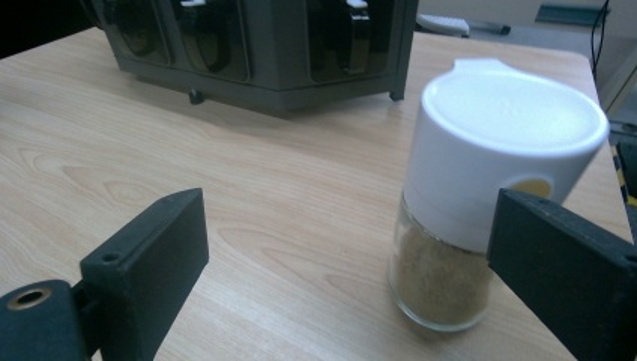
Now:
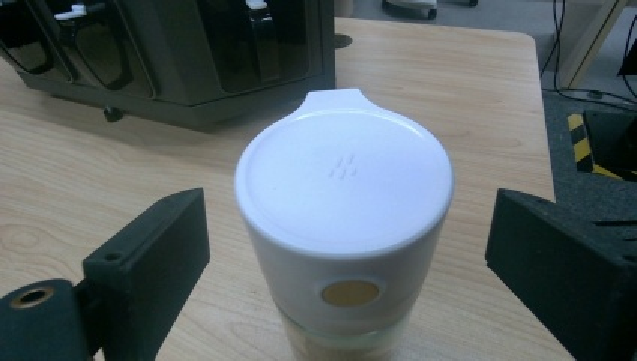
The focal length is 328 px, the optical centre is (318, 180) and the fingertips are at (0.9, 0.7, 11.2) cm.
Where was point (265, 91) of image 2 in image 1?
[346, 83]
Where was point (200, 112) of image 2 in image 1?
[285, 97]
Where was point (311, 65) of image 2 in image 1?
[389, 64]
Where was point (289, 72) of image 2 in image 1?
[371, 68]
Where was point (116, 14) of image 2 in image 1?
[233, 4]
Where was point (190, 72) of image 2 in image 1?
[285, 59]
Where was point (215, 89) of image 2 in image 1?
[304, 77]
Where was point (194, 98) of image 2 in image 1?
[284, 84]
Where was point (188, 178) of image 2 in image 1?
[271, 155]
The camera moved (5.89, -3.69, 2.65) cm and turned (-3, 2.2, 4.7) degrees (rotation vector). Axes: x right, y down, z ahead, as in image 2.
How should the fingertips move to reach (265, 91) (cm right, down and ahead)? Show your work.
Match in image 1: (346, 83)
Lens distortion: small
Without the rotation = (346, 83) rotated by (3, -2.2, -4.7) degrees = (325, 63)
Shift in x = 325 - 265 = 60 px
Pixels from centre = 325 - 318 = 7 px
Depth = (focal length * move right - pixels from centre * move ahead) / shift = (328 * 5.89 - 7 * 2.65) / 60 = (1931.92 - 18.55) / 60 = 1913.37 / 60 = 31.9 cm
Right of the camera = (x - centre x) * depth / focal length = (265 - 318) * 31.9 / 328 = -5.2 cm
Down from the camera = (y - centre y) * depth / focal length = (91 - 180) * 31.9 / 328 = -8.7 cm
Offset = (right, down, depth) - fingertips = (-5.2, -8.7, 31.9) - (0.9, 0.7, 11.2) = (-6.1, -9.4, 20.7) cm
Is that point where the fingertips would close? no
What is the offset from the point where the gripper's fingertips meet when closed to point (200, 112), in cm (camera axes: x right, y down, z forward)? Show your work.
Match in image 1: (285, 97)
Lens distortion: small
Without the rotation = (285, 97) rotated by (3, -2.2, -4.7) degrees = (264, 82)
Shift in x = 264 - 200 = 64 px
Pixels from centre = 264 - 318 = -54 px
Depth = (focal length * move right - pixels from centre * move ahead) / shift = (328 * 5.89 - (-54) * 2.65) / 64 = (1931.92 - (-143.1)) / 64 = 2075.02 / 64 = 32.4 cm
Right of the camera = (x - centre x) * depth / focal length = (200 - 318) * 32.4 / 328 = -11.7 cm
Down from the camera = (y - centre y) * depth / focal length = (112 - 180) * 32.4 / 328 = -6.7 cm
Offset = (right, down, depth) - fingertips = (-11.7, -6.7, 32.4) - (0.9, 0.7, 11.2) = (-12.6, -7.4, 21.2) cm
Is that point where the fingertips would close? no
